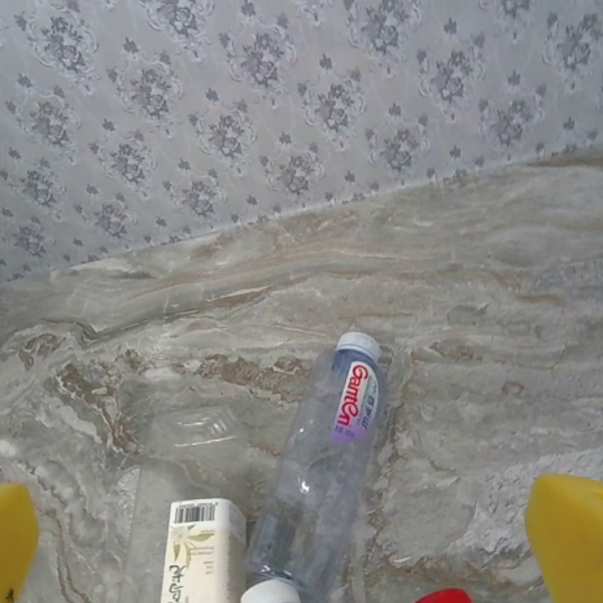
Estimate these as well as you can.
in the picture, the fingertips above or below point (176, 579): Above.
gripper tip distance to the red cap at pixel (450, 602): 209 millimeters.
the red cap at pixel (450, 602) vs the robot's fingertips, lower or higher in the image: Lower.
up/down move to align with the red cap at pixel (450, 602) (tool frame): 166 millimeters down.
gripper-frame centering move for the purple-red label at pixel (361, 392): 57 millimeters right; 120 millimeters down.
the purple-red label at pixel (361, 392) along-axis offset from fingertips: 213 millimeters.
